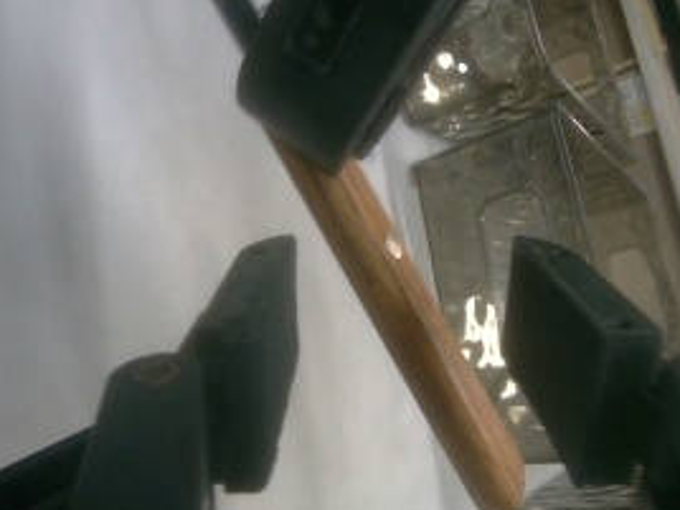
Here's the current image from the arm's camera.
i need the depth for the wooden handle
Roughly 0.109 meters from the viewpoint.
What would the wooden handle measure tip to tip?
Somewhere around 0.081 meters.
